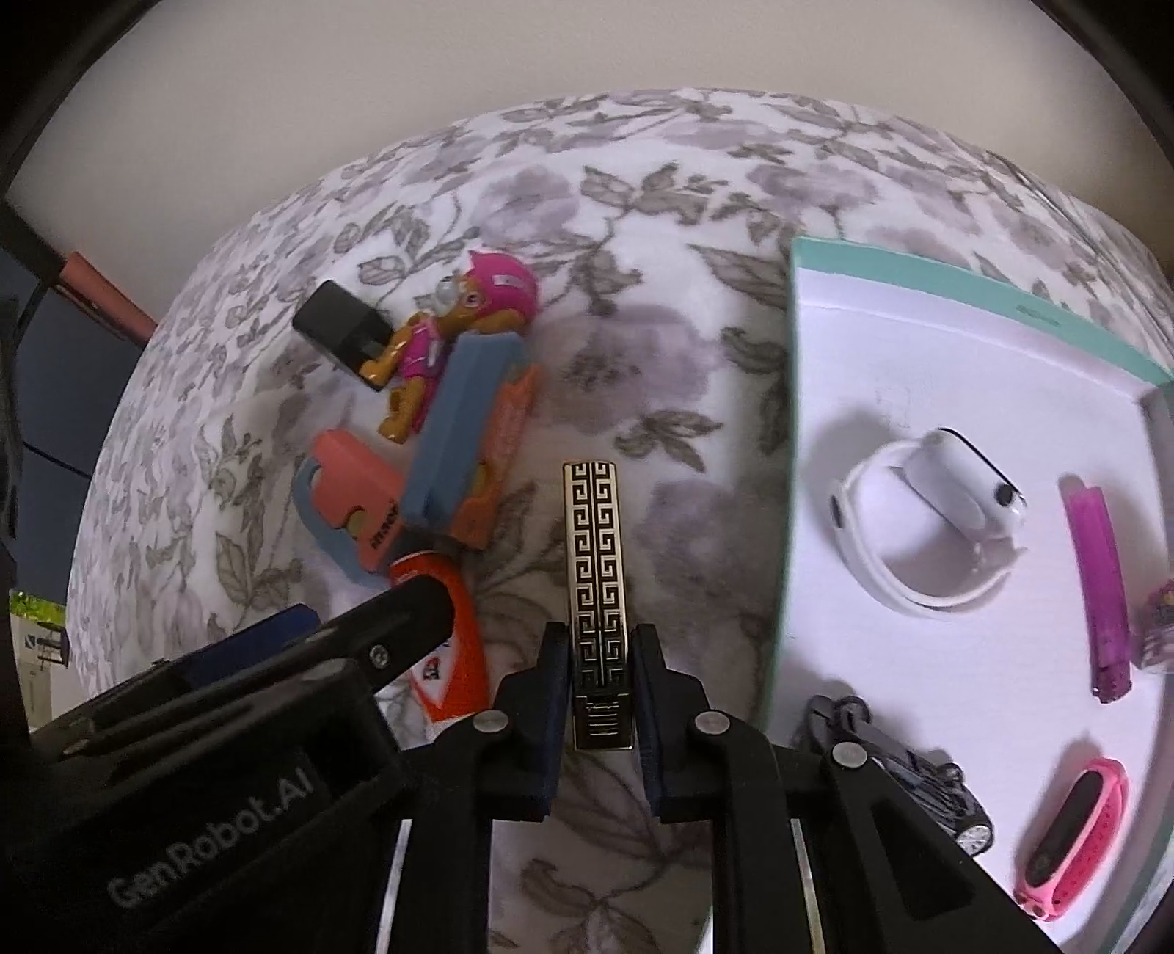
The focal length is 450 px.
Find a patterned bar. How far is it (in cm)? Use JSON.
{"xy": [601, 697], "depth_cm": 11.0}
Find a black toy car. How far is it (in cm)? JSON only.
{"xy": [845, 720], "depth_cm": 9.4}
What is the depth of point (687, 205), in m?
0.17
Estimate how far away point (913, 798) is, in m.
0.05
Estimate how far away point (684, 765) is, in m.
0.07
